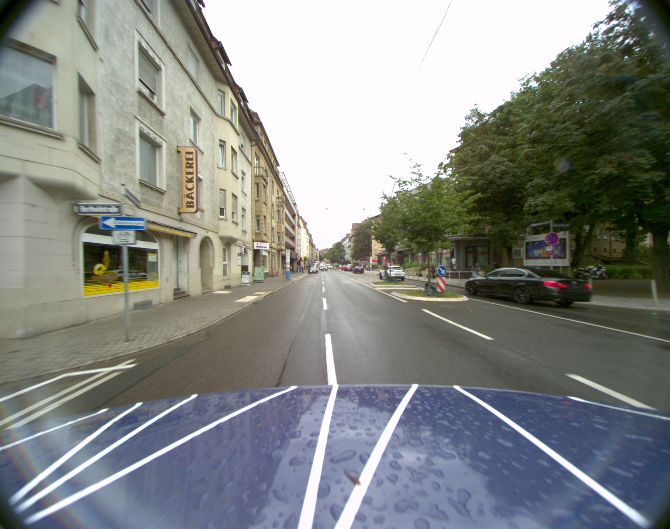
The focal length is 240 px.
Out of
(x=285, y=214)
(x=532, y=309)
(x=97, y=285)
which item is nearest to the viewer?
(x=97, y=285)

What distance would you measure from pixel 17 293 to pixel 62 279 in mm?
874

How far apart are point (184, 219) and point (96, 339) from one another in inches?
273

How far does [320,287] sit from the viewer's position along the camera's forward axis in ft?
56.5

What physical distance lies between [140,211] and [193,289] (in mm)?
4595

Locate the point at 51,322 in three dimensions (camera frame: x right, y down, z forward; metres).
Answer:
(-6.84, 1.32, 5.65)

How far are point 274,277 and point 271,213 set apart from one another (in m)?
8.15

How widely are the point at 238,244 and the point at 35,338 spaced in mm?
13107

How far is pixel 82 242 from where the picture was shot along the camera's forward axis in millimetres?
6495

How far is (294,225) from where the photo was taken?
188 ft

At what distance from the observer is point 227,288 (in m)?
15.9

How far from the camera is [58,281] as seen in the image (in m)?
5.86

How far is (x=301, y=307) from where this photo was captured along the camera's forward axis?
9.64 meters

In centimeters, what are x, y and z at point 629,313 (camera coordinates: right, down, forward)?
(1002, 159, 804)

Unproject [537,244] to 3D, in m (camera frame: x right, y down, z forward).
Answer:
(13.04, -1.47, 15.26)

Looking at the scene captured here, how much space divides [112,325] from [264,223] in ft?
58.0

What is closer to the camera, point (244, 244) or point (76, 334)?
point (76, 334)

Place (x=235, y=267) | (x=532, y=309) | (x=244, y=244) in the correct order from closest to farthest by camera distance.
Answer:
(x=532, y=309) → (x=235, y=267) → (x=244, y=244)

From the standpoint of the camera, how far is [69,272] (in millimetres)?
6102

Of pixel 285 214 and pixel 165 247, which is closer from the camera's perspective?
pixel 165 247

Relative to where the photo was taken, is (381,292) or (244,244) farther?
(244,244)

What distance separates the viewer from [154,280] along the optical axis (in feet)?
30.6

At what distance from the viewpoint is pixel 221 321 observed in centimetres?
768
